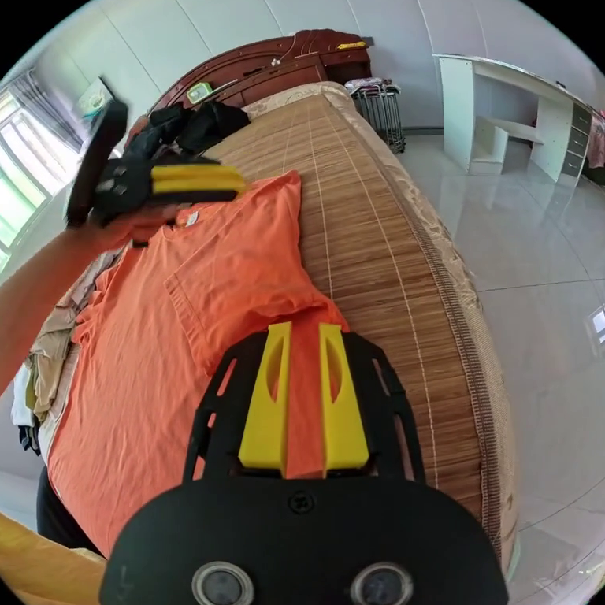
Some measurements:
closest to cam between point (396,150) and point (135,400)?
point (135,400)
Would point (476,230) be more than 0.45 m from the camera in this shot? Reply YES or NO.
YES
What is the distance between the camera and point (133,370), in m?
0.280
When you look at this photo, can you tell me which of the two, point (276,192) or point (265,265), is positioned farther away from the camera that took it?
point (276,192)
